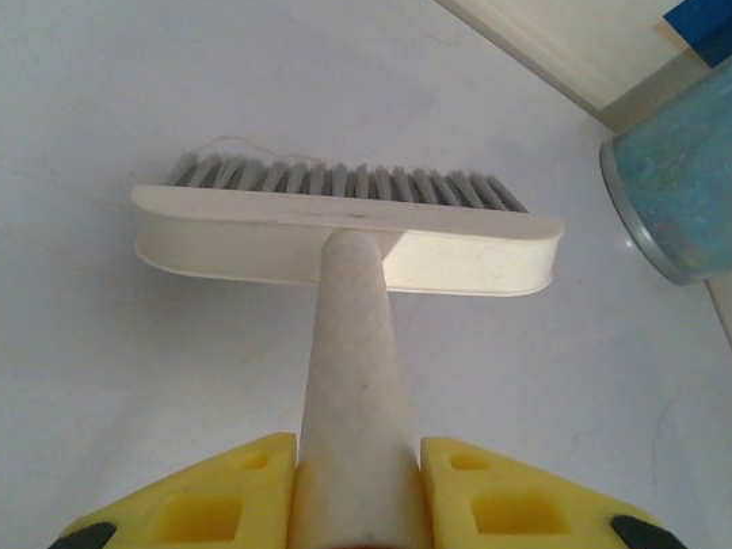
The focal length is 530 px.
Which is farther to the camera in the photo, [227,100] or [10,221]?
[227,100]

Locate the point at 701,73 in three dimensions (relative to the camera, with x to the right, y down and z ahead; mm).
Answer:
(447, -268, 709)

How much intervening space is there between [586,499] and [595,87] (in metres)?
0.762

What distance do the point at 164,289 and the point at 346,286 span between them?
13.1 cm

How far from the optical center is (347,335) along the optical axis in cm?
11.8

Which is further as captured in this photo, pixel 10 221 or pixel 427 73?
pixel 427 73

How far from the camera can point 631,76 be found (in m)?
0.708

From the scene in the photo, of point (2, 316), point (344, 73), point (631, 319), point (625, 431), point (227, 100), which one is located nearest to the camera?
point (2, 316)

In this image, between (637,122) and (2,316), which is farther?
(637,122)

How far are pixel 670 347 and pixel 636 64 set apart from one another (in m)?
0.373

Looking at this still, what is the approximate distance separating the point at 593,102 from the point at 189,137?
641 mm

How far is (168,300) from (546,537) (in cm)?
20.5

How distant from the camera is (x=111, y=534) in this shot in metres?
0.065

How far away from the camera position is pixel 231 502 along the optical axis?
0.242 feet

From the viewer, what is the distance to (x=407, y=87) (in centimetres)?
44.3

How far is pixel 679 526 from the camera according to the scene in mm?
435

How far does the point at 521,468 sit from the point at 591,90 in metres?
0.758

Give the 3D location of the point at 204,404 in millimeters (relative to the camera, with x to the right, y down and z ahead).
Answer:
(-70, 56, 228)

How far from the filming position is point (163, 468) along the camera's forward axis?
0.208m

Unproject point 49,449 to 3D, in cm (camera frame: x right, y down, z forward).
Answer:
(-11.3, 6.2, 18.7)

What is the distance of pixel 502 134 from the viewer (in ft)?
1.707

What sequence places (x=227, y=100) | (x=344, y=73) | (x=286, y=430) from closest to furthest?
1. (x=286, y=430)
2. (x=227, y=100)
3. (x=344, y=73)

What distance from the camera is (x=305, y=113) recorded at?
0.347m
